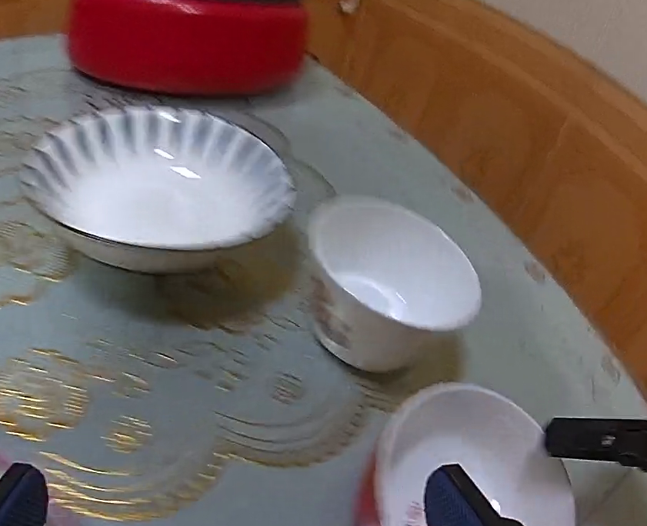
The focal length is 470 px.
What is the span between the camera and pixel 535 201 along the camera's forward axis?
1137 mm

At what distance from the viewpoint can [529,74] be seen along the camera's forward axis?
3.549 feet

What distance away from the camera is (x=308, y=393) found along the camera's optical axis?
0.873 ft

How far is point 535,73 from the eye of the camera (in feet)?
3.507

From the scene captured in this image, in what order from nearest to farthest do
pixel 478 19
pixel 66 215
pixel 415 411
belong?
pixel 415 411 < pixel 66 215 < pixel 478 19

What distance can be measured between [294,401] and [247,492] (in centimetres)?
6.3

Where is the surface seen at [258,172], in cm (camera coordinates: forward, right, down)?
(34.6, -4.6, -6.8)

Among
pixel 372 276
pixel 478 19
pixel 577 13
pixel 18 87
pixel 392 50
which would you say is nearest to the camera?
pixel 372 276

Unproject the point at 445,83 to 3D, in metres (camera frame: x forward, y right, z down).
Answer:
(1.318, 0.378, -0.540)

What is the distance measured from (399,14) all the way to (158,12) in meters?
1.194

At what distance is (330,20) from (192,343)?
1521 millimetres

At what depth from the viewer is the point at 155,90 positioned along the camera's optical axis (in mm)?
476

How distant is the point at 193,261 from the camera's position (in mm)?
257

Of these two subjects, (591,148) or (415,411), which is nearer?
(415,411)

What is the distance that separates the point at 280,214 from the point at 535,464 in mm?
209

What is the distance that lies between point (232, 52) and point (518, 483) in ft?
1.549

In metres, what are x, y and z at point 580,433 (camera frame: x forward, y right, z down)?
(0.163, 0.108, 0.063)

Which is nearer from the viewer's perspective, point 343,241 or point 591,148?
point 343,241

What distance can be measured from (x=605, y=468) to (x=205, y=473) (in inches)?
11.83

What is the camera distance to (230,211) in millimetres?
349

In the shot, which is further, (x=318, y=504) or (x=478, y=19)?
(x=478, y=19)

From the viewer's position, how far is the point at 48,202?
0.263m

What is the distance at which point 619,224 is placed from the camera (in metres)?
0.943
